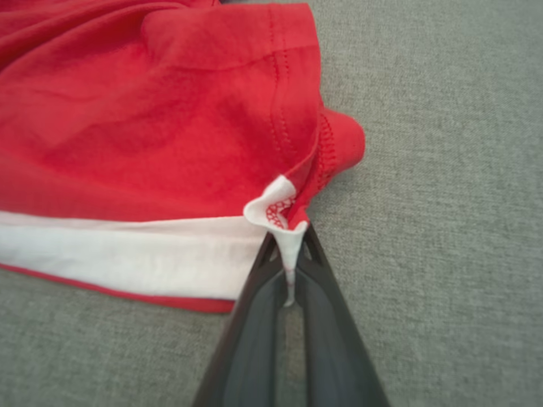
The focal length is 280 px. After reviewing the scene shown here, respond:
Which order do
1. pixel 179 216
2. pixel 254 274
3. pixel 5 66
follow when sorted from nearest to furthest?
1. pixel 254 274
2. pixel 179 216
3. pixel 5 66

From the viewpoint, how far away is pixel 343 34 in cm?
15.6

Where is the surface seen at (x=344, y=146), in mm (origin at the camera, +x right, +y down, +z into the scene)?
(25, -19, 93)

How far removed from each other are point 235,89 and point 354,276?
82mm

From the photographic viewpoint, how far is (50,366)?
0.085m

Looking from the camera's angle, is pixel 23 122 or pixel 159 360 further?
pixel 23 122

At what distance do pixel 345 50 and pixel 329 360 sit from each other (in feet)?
0.487

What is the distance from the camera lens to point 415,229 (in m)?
0.098

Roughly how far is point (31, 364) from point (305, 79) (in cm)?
13.0

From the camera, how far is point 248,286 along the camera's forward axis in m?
0.072

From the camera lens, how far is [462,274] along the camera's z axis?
90 millimetres

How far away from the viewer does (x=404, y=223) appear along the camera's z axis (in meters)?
0.099

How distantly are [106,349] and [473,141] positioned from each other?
0.158 meters

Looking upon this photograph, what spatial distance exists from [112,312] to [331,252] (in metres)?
0.073

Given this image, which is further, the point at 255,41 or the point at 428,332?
the point at 255,41

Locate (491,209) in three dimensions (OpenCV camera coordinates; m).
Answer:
(0.083, 0.002, 0.100)

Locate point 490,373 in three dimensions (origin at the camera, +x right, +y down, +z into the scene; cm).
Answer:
(6.3, 4.9, 7.6)

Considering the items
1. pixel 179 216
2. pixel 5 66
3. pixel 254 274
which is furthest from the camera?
pixel 5 66

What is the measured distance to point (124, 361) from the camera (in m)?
0.084

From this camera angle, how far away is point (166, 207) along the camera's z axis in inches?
3.96

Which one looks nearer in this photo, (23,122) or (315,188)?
(315,188)

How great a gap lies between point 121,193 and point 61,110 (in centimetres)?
5.4

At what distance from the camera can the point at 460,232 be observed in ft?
0.317
